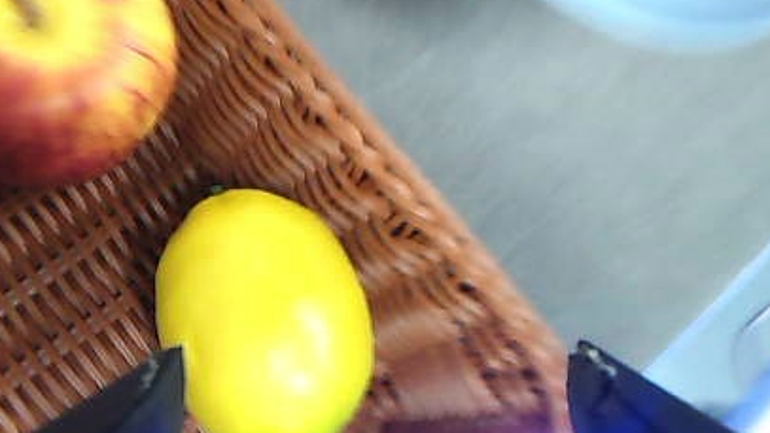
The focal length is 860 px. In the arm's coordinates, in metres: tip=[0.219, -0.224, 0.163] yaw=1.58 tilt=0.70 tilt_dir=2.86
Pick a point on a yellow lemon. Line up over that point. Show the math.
Yellow lemon: at (262, 307)
Going straight down, the gripper lands at: (297, 412)
Gap right in the picture ~ -0.010 m
Gap up in the picture ~ 0.027 m
Picture right, in the arm's axes = (cos(yaw), sin(yaw)) = (cos(1.58), sin(1.58)) = (-0.009, 1.000)
Picture up, in the arm's axes = (-sin(yaw), cos(yaw)) = (-1.000, -0.009)
Move = gap right * picture right + gap up * picture up = -0.010 * (-0.009, 1.000) + 0.027 * (-1.000, -0.009) = (-0.027, -0.010) m
New position = tip + move = (0.219, -0.224) + (-0.027, -0.010) = (0.192, -0.234) m
Length of the move = sqrt((-0.027)**2 + (-0.010)**2) = 0.029 m
Lined up to begin with (within 0.02 m)? 0.029 >= 0.02, so no
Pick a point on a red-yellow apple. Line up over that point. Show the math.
Red-yellow apple: at (27, 36)
Going straight down, the gripper lands at: (297, 412)
Gap right in the picture ~ -0.071 m
Gap up in the picture ~ 0.090 m
Picture right, in the arm's axes = (cos(yaw), sin(yaw)) = (cos(1.58), sin(1.58)) = (-0.009, 1.000)
Picture up, in the arm's axes = (-sin(yaw), cos(yaw)) = (-1.000, -0.009)
Move = gap right * picture right + gap up * picture up = -0.071 * (-0.009, 1.000) + 0.090 * (-1.000, -0.009) = (-0.089, -0.072) m
New position = tip + move = (0.219, -0.224) + (-0.089, -0.072) = (0.130, -0.296) m
Length of the move = sqrt((-0.089)**2 + (-0.072)**2) = 0.114 m
Lined up to begin with (within 0.02 m)? 0.114 >= 0.02, so no
